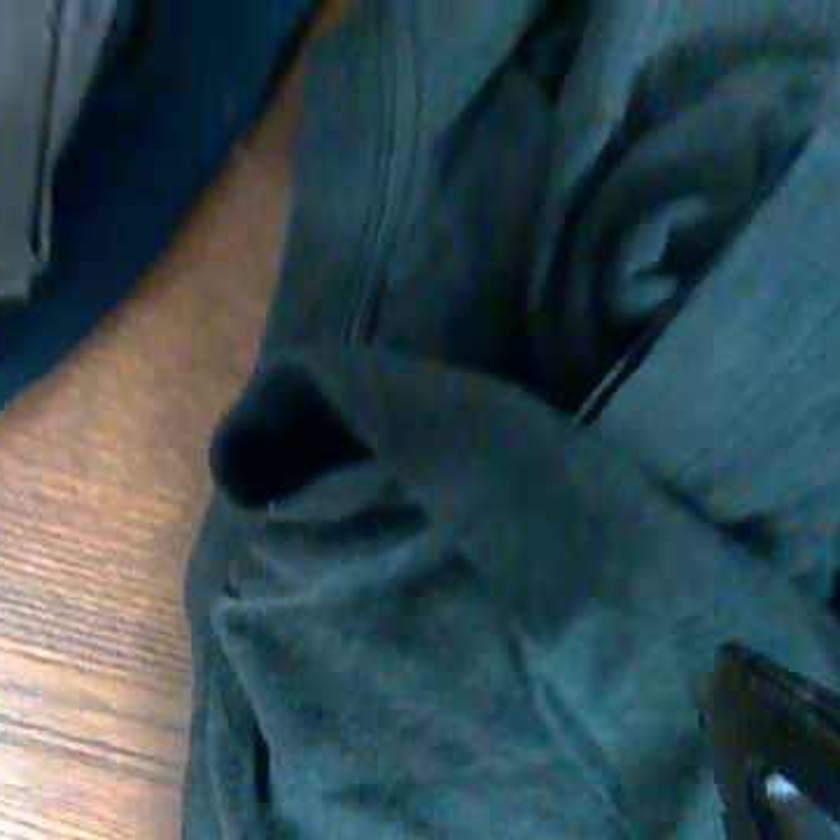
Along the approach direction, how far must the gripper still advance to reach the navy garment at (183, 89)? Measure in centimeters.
About 9.9 centimeters along the axis.
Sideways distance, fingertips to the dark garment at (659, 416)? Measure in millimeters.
From here, 54 millimeters right.
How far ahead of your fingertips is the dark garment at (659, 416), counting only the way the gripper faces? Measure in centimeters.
That'd be 4.5 centimeters.
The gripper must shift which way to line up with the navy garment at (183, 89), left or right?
Left for the navy garment at (183, 89).
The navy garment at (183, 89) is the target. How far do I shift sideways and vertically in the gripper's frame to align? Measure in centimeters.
Move the gripper 3.2 centimeters left and 6.5 centimeters up.
